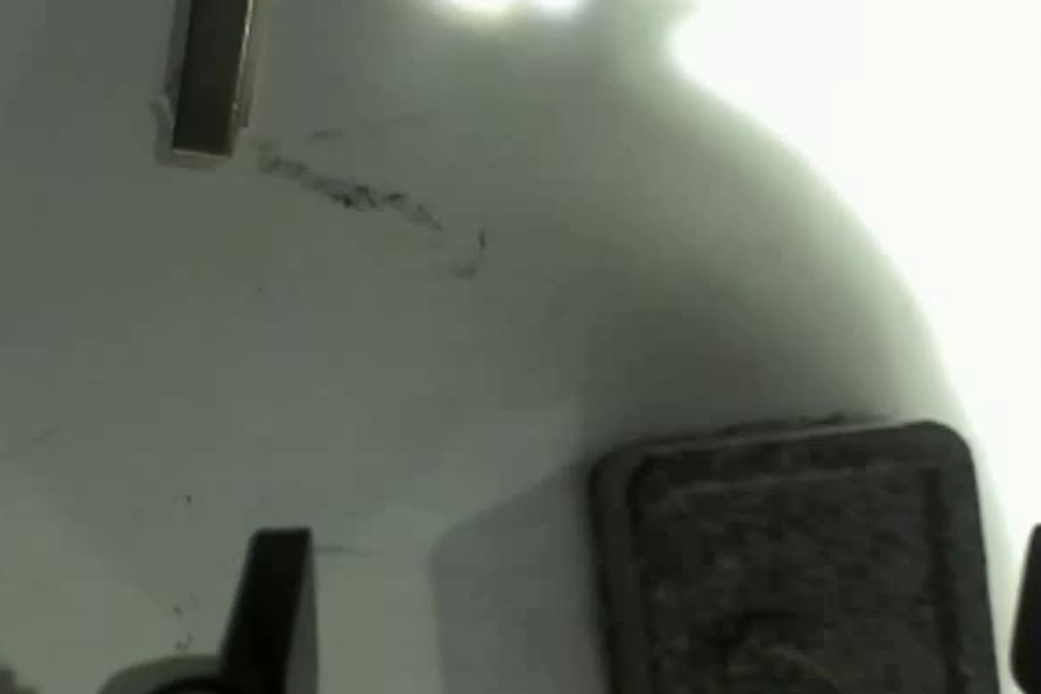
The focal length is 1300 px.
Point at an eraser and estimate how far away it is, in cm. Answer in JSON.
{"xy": [805, 599], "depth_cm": 17.6}
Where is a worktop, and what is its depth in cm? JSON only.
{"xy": [108, 385], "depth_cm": 20.7}
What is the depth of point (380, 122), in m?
0.210
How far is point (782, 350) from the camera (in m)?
0.207
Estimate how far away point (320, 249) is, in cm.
20.8
